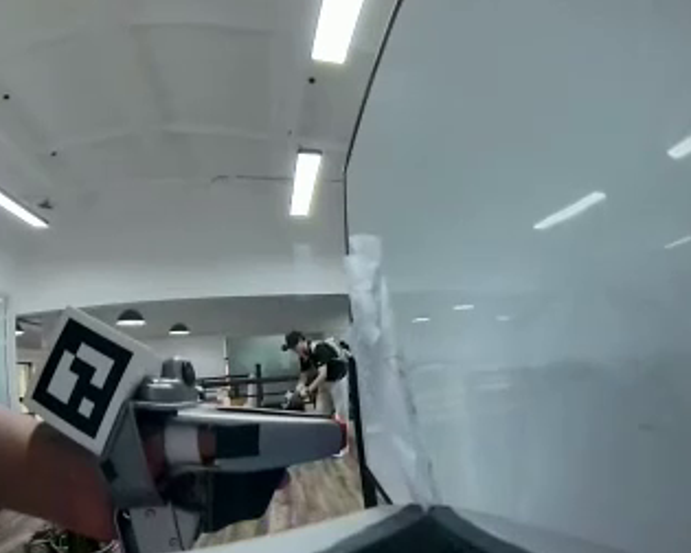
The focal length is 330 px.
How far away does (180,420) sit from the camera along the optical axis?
0.629 feet

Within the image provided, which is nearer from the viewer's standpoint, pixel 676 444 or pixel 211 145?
pixel 676 444

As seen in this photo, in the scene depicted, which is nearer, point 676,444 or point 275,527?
point 676,444

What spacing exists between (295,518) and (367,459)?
6.005 ft

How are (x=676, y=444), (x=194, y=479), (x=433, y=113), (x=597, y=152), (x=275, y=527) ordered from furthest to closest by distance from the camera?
(x=275, y=527)
(x=433, y=113)
(x=194, y=479)
(x=597, y=152)
(x=676, y=444)

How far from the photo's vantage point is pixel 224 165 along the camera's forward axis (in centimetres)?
402.3

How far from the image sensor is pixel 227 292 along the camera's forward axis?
4.534m

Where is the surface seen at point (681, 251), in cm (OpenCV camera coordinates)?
(13.8, -1.8, 9.6)

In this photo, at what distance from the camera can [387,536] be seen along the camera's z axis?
0.235 feet

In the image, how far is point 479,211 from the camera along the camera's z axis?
265 millimetres

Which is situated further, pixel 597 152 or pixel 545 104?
pixel 545 104

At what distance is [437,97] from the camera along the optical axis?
0.357 m

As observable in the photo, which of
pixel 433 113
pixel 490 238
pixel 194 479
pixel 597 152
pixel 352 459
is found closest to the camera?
pixel 597 152

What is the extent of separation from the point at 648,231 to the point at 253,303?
4947 mm

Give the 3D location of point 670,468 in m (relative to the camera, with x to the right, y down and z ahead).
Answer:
(0.138, 0.079, 0.083)

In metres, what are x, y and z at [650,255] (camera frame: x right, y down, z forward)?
(0.131, -0.016, 0.109)

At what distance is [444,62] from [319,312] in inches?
189.28

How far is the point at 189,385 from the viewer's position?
0.768ft

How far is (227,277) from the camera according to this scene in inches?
178.43

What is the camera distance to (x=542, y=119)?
17.8cm

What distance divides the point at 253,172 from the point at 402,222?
4026mm

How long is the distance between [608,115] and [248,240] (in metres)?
4.635

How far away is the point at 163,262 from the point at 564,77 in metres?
4.976
